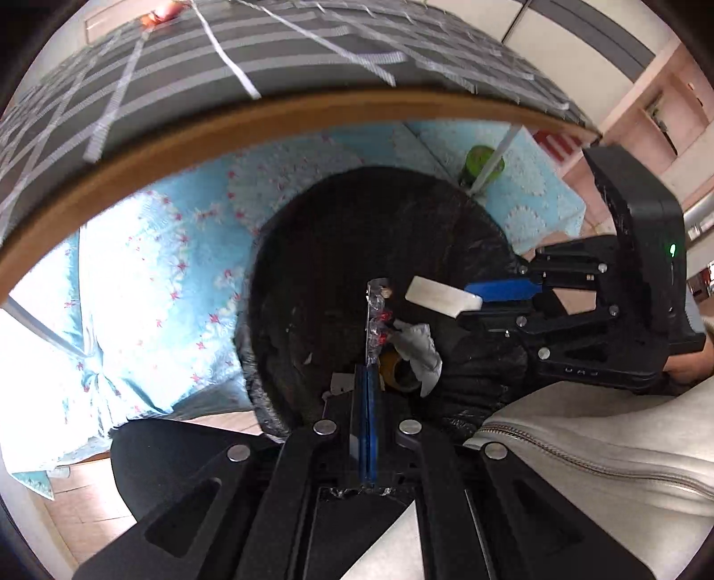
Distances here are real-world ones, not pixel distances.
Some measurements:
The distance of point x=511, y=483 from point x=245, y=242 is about 34 centimetres.
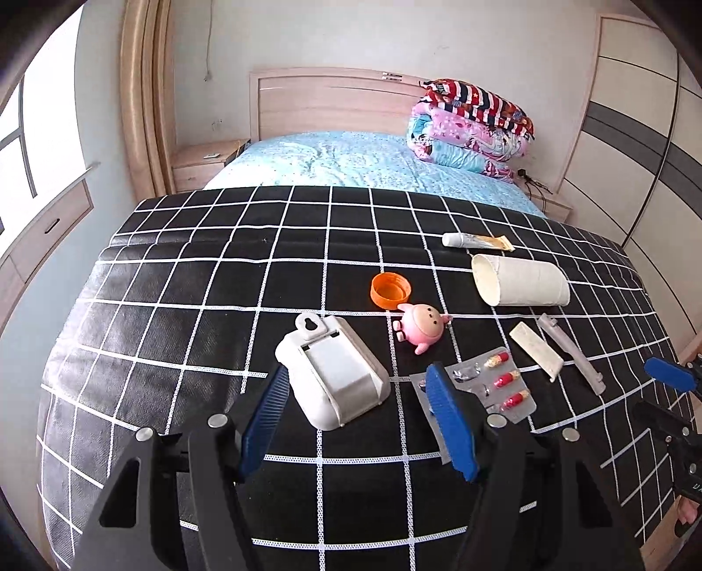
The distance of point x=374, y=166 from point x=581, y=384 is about 117 centimetres.
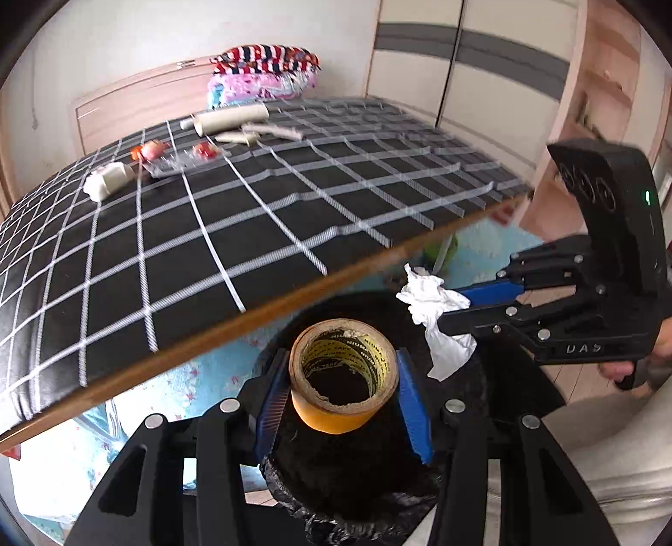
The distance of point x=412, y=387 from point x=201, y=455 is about 7 centimetres.
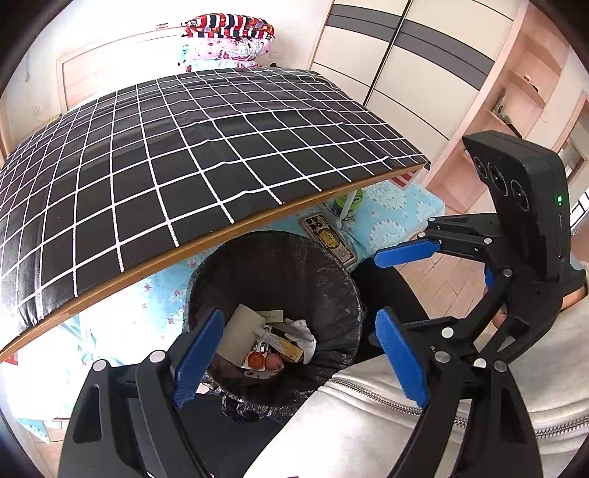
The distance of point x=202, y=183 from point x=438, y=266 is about 153 centimetres.
